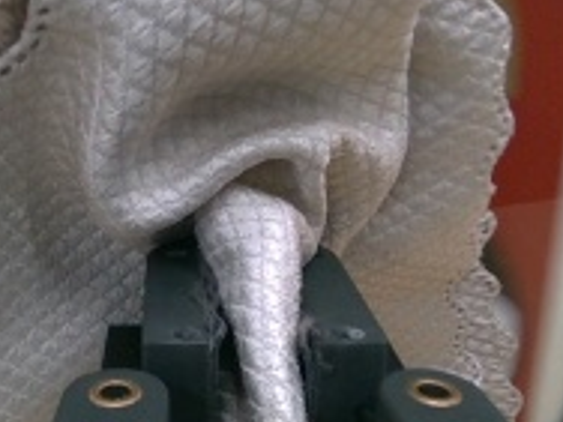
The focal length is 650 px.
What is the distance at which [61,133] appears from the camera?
8.4cm

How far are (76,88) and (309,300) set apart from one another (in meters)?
0.04

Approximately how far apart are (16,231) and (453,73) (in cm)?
6.6

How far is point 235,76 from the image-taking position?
8.8 centimetres

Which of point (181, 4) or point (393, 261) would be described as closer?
point (181, 4)

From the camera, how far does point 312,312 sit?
83mm

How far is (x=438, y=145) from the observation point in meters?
0.10

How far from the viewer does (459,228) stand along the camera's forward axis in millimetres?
109

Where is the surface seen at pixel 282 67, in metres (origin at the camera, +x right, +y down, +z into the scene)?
(0.000, -0.019, 0.090)

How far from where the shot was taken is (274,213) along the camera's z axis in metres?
0.09

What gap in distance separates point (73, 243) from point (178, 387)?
30 millimetres

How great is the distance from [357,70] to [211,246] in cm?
3.2

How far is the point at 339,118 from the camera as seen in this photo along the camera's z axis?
0.313ft

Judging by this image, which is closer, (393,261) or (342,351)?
(342,351)

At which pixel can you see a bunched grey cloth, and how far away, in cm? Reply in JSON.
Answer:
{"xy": [196, 124], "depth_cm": 8.9}

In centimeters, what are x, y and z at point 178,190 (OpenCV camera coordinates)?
(-1.4, -0.3, 8.9)

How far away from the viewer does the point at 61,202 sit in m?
0.09
